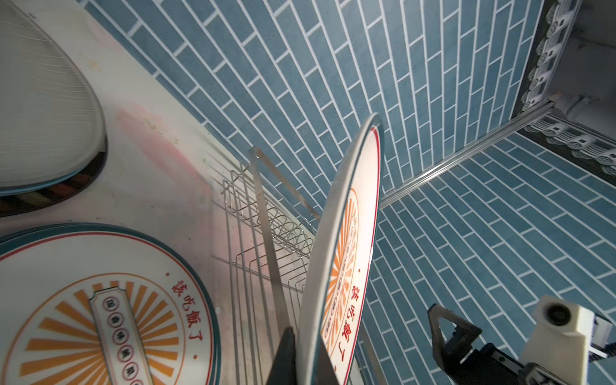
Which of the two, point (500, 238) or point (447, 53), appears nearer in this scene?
point (447, 53)

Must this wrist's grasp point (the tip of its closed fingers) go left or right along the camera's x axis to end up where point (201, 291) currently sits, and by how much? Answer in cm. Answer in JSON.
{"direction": "left", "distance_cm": 11.2}

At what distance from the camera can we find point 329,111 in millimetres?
597

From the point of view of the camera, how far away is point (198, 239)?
0.321m

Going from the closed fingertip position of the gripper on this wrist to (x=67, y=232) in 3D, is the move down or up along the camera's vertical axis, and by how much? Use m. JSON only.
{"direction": "up", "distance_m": 0.035}

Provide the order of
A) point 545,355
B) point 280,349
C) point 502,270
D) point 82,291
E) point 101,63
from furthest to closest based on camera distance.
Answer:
point 502,270 → point 101,63 → point 545,355 → point 82,291 → point 280,349

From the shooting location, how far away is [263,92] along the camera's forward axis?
0.524 meters

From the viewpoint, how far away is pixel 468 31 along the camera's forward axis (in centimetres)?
54.0

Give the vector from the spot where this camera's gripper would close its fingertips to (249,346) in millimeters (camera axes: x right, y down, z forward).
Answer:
(-70, 129, 213)

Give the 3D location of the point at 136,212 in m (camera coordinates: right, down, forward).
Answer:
(-0.194, 0.002, 0.257)

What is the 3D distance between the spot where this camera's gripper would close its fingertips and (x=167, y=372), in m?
0.168

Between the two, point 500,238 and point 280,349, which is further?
point 500,238

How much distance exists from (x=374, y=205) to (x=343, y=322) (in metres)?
0.089

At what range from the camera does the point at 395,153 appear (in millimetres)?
767

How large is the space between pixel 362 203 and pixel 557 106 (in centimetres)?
108.6

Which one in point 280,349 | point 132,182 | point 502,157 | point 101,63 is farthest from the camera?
point 502,157

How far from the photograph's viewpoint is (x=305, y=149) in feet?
2.177

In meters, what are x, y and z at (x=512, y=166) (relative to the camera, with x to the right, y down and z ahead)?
(0.730, -0.141, 0.739)

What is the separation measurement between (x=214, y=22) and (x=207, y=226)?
0.370 meters

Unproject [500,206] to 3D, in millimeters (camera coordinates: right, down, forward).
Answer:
(659, -12, 707)

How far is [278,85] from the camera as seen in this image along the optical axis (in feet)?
1.706

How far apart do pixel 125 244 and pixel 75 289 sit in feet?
0.161

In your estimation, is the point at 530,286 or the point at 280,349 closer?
the point at 280,349

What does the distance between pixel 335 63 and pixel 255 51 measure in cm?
18.7

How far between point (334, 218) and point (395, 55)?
0.629 m

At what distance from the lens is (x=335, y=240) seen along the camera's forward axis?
75mm

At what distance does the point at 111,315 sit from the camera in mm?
174
